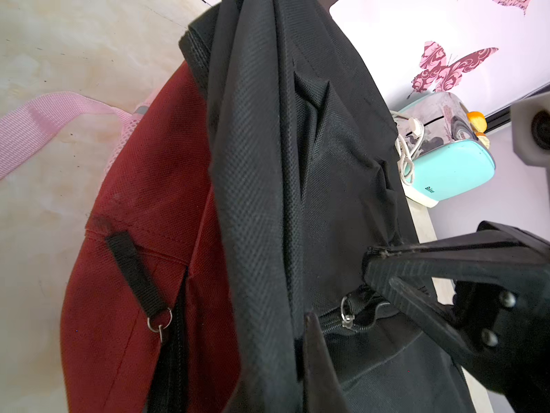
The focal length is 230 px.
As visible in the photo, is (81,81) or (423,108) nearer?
(81,81)

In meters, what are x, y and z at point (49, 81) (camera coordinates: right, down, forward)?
(-0.190, -0.099, 0.198)

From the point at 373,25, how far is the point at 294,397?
58.2cm

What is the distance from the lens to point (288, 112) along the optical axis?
0.09 m

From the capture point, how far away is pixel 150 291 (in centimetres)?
12.9

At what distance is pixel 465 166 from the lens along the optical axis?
0.50 m

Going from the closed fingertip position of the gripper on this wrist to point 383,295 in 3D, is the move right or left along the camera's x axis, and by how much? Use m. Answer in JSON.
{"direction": "right", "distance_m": 0.059}

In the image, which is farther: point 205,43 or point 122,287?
point 122,287

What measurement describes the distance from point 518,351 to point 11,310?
275 mm

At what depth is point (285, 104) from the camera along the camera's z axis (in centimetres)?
8.9

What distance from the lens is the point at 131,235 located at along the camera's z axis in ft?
0.44

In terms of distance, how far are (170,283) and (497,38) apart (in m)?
0.74

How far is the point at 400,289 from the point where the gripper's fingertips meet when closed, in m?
0.07

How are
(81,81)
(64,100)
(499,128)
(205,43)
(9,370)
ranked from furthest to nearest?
(499,128) → (81,81) → (64,100) → (9,370) → (205,43)

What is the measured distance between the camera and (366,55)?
50.0 cm

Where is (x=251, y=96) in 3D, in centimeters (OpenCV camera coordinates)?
(-0.8, -3.4, 7.5)

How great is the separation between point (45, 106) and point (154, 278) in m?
0.16

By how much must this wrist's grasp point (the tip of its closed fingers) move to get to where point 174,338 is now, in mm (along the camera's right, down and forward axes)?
(-58, 20, 33)

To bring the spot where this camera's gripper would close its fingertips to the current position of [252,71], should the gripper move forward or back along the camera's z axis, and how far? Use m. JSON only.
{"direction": "back", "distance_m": 0.019}

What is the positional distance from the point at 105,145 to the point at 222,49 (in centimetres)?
17.7

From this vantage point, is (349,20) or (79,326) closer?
(79,326)

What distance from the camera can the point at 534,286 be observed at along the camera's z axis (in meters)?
0.10

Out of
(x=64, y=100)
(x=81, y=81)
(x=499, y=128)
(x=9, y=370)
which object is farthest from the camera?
(x=499, y=128)

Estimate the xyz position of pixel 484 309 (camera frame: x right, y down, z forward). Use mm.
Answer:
(104, 47, 112)

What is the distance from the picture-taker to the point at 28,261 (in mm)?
157

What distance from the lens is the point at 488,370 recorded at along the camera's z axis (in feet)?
0.36
